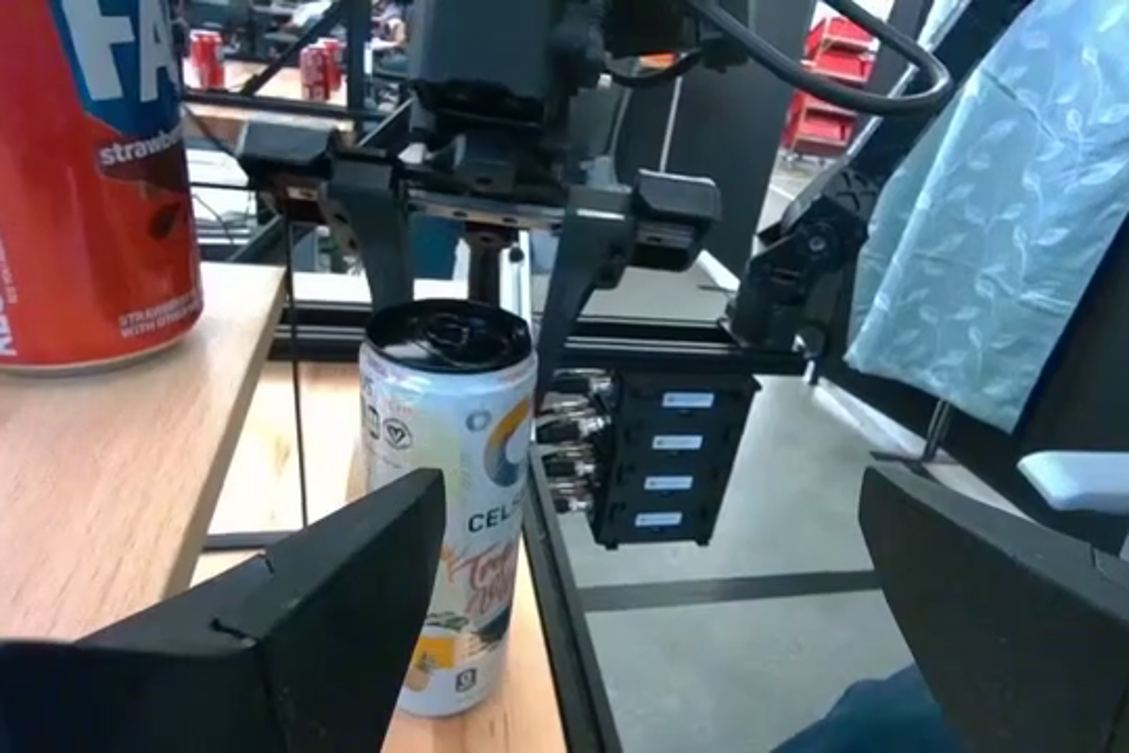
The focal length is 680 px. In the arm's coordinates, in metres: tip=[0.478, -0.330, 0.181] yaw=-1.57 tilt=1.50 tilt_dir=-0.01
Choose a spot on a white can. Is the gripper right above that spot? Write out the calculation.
White can: at (448, 348)
Spot straight below the gripper: (616, 681)
Gap right in the picture ~ -0.054 m
Gap up in the picture ~ 0.105 m
Picture right, in the arm's axes = (cos(yaw), sin(yaw)) = (cos(-1.57), sin(-1.57)) = (0.001, -1.000)
Picture up, in the arm's axes = (-sin(yaw), cos(yaw)) = (1.000, 0.001)
Move = gap right * picture right + gap up * picture up = -0.054 * (0.001, -1.000) + 0.105 * (1.000, 0.001) = (0.105, 0.054) m
New position = tip + move = (0.478, -0.330) + (0.105, 0.054) = (0.583, -0.276) m
Length of the move = sqrt(0.105**2 + 0.054**2) = 0.118 m
Lined up (within 0.02 m)? 0.118 >= 0.02, so no
